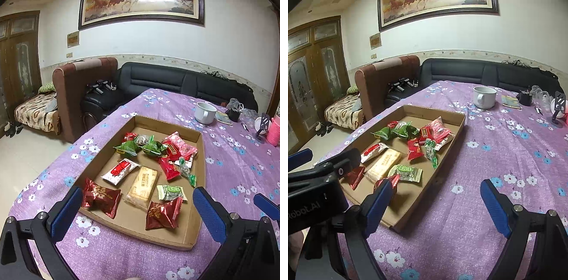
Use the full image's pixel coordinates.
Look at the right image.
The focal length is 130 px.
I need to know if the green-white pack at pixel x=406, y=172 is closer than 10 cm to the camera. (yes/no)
no
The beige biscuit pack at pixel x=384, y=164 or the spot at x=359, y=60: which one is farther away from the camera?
I think the spot at x=359, y=60.
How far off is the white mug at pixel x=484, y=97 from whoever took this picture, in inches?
Maybe 15.7 in.
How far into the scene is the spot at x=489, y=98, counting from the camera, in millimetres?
Roughly 397 mm from the viewpoint.
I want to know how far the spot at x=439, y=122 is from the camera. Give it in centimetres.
33.5 cm from the camera.
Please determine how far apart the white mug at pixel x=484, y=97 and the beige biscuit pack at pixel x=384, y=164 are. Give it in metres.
It comes to 0.366 m.
